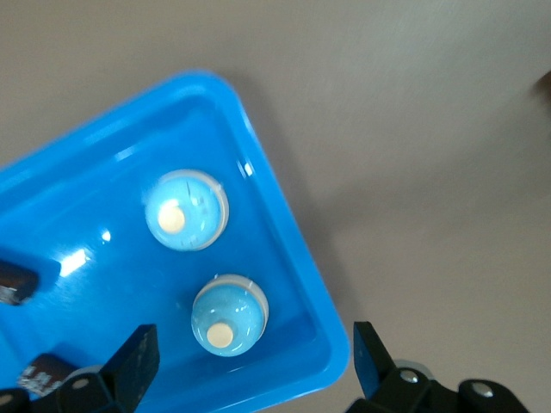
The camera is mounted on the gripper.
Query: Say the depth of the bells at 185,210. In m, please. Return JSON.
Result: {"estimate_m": 0.243}
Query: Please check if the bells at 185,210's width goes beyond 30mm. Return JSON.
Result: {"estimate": true}
